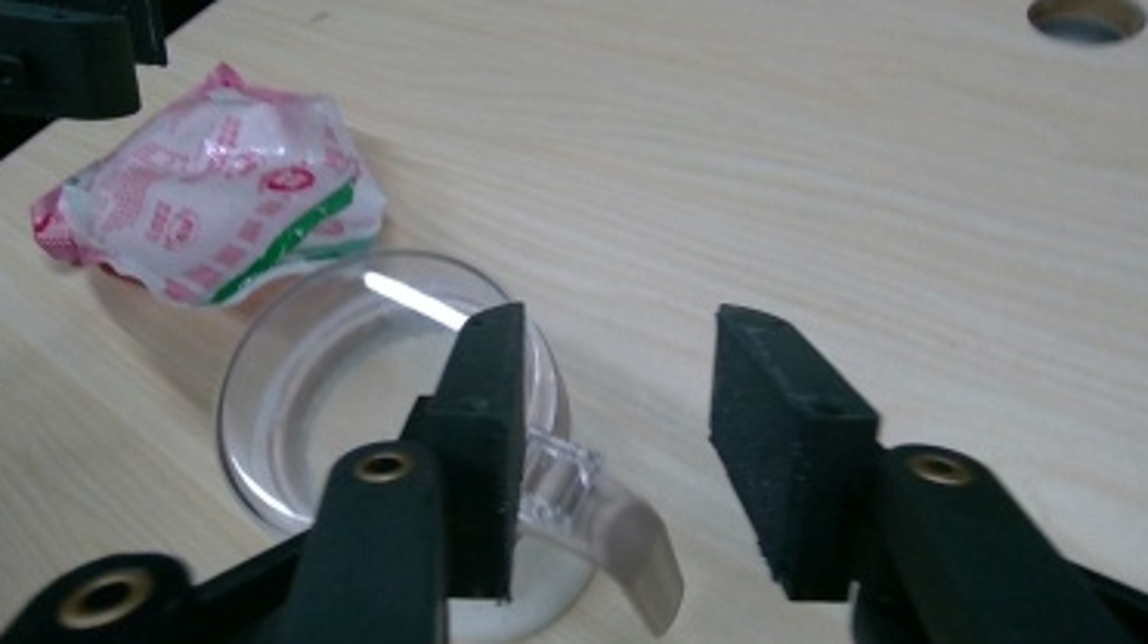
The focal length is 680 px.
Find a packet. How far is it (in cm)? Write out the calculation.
Location: (205, 181)
Edge pixels: (128, 277), (342, 119)
Apparent span = sqrt((342 - 128)^2 + (277 - 119)^2) = 266 px
True span ≈ 11.5 cm
Depth = focal length * true span / apparent span = 680 * 11.5 / 266 = 29.4 cm
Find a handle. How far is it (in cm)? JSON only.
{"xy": [604, 521], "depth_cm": 14.3}
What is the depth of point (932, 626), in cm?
5.5
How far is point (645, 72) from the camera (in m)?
0.371
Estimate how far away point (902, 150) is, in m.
0.306
